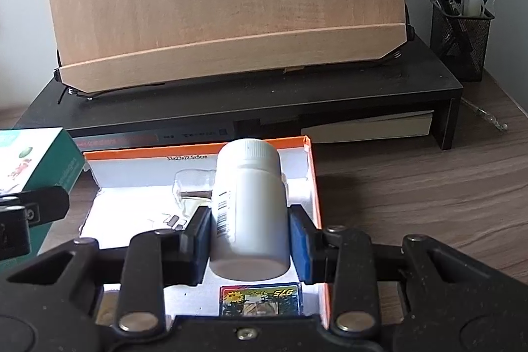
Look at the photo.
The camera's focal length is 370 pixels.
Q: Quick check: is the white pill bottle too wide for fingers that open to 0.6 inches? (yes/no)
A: Yes
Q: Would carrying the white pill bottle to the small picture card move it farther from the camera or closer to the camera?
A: Farther
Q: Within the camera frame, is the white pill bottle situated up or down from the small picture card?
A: Up
